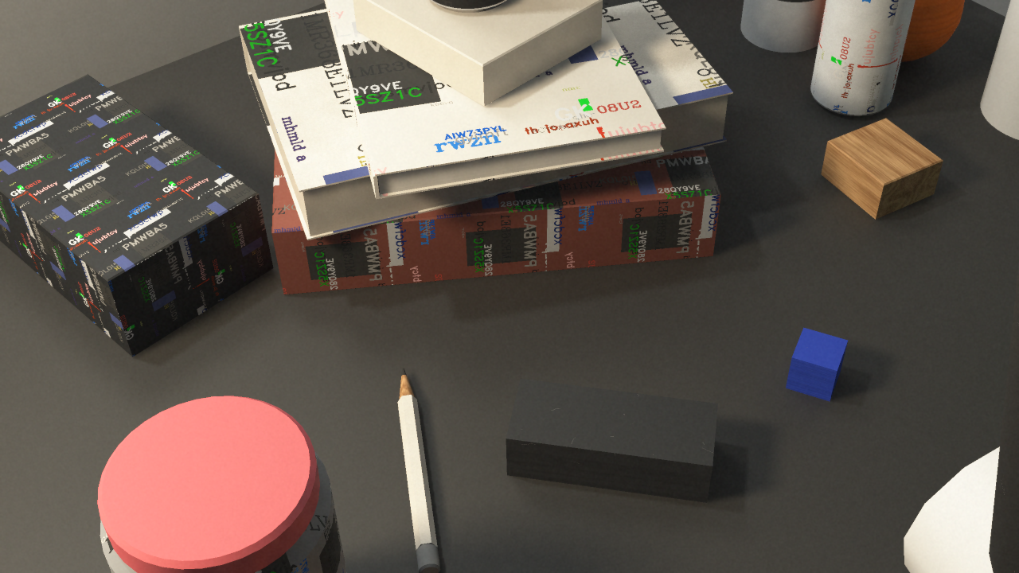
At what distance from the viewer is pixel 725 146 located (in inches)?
31.42

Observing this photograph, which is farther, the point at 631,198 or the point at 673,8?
the point at 673,8

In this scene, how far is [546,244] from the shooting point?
701 millimetres

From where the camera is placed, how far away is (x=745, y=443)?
623mm

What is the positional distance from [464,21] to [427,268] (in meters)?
0.138

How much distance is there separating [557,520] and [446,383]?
0.104 m

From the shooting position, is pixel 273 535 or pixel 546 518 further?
pixel 546 518

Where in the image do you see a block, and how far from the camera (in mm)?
[816,364], 629 mm

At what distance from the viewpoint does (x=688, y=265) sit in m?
0.718

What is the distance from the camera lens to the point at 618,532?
586 mm

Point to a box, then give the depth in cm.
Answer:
(124, 214), 67.0 cm

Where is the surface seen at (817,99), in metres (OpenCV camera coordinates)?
(0.203, -0.123, 0.823)

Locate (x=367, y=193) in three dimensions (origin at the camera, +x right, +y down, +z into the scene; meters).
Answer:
(-0.075, -0.049, 0.661)

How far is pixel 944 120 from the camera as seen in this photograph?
0.814 meters

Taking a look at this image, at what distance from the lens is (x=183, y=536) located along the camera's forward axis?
432mm

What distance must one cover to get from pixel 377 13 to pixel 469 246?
139mm

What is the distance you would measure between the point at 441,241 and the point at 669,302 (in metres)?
0.131

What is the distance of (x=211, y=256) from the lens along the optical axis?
2.227 ft

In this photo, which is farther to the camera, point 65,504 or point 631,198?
point 631,198
